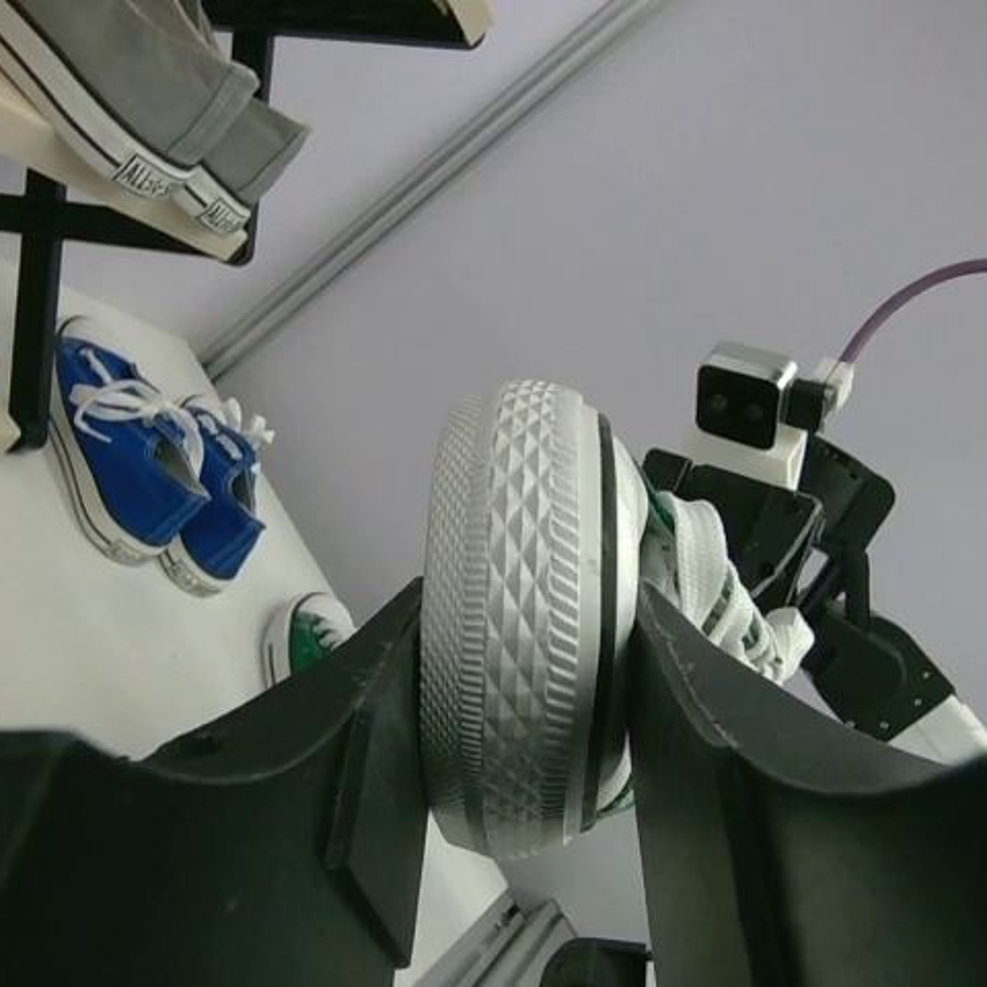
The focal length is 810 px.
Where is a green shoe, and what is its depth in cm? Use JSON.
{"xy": [311, 626], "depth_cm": 67.9}
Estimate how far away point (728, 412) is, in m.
0.383
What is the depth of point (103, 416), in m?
0.597
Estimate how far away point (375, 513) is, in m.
0.910
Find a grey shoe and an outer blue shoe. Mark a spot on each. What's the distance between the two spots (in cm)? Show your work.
Grey shoe: pixel (136, 97), depth ≈ 34.7 cm
Outer blue shoe: pixel (128, 447), depth ≈ 58.9 cm
Difference in the image plane ≈ 18.5 cm
Depth difference = 58.9 − 34.7 = 24.2 cm
Straight-line distance = √(difference in the image plane² + depth difference²) = √(18.5² + 24.2²) = 30.5 cm
